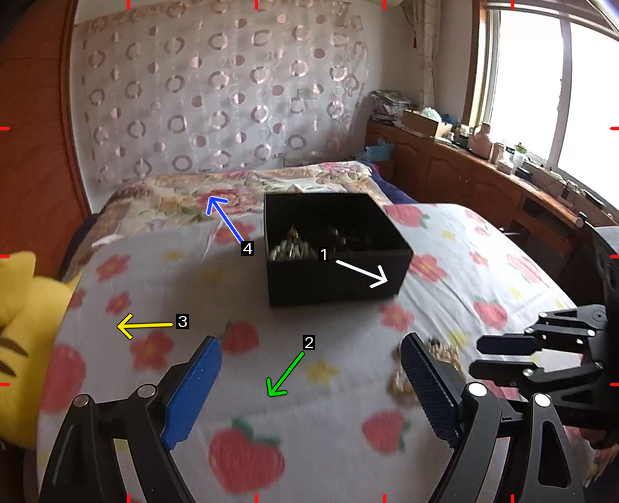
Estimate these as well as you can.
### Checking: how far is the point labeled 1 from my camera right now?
approx. 22.6cm

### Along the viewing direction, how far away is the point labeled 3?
approx. 18.8cm

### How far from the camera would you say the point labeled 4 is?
approx. 103.3cm

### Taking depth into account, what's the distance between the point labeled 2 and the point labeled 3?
approx. 16.0cm

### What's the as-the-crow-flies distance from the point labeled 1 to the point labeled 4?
approx. 97.7cm

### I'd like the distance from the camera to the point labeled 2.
approx. 15.9cm

